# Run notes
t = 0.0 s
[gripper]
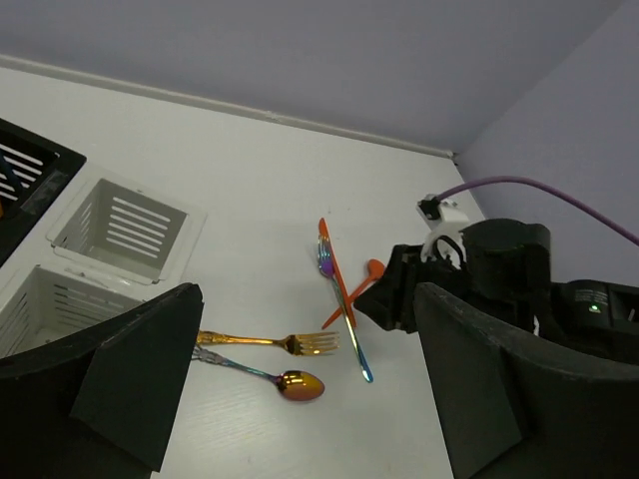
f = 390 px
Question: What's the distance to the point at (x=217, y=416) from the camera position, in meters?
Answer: 0.385

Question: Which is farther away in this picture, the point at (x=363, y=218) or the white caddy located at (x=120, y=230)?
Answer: point at (x=363, y=218)

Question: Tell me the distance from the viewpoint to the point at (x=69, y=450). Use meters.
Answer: 0.073

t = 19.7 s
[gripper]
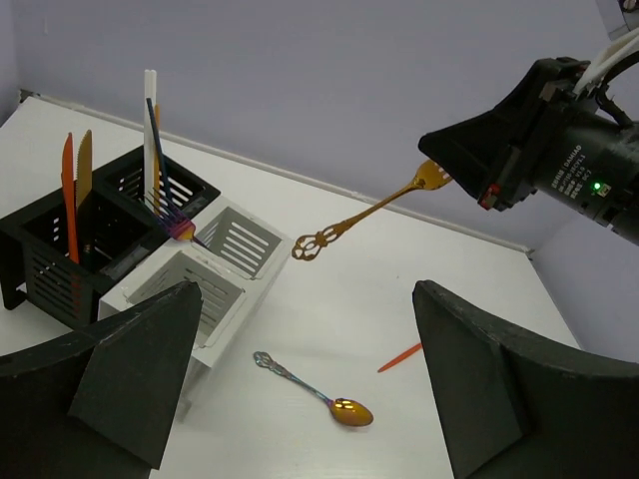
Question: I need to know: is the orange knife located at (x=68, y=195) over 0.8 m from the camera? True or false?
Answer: False

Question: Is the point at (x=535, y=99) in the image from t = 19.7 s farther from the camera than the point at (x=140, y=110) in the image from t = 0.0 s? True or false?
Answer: False

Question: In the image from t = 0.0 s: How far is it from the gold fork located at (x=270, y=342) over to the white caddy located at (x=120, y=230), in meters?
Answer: 0.202

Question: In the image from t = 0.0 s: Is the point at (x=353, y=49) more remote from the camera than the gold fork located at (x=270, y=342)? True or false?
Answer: True

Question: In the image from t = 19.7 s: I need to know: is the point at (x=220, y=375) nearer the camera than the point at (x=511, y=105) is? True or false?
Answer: False

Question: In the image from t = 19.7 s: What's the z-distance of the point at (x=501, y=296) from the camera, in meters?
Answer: 0.815

